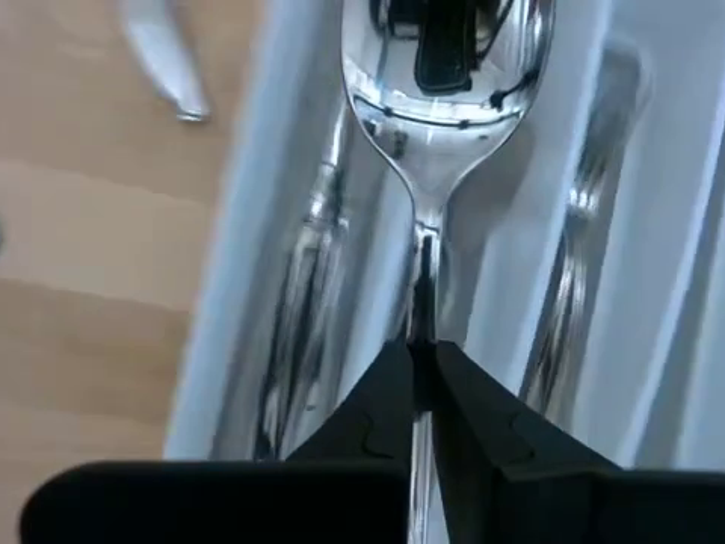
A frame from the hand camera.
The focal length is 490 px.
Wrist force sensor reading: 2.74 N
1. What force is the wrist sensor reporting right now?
2.74 N
2. Estimate how far from the lens the spot at [438, 91] is. (in m)
About 0.103 meters
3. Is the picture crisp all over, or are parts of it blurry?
Parts of it are blurry, especially the wooden surface and the things lying on it.
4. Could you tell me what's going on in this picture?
A black gripper holds a shiny metal spoon over a pale divided tray with other cutlery in it, on a wooden surface.
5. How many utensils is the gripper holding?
The gripper is holding one utensil.
6. What's the camera depth reading for the spot at pixel [118, 390] in m?
About 0.203 meters
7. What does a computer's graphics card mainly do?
It mainly does the calculations needed to draw images on the screen.
8. Camera-to-spot at pixel [333, 315] range in m?
About 0.198 meters
9. Estimate depth: the spot at pixel [254, 455]. (in m)
About 0.195 meters
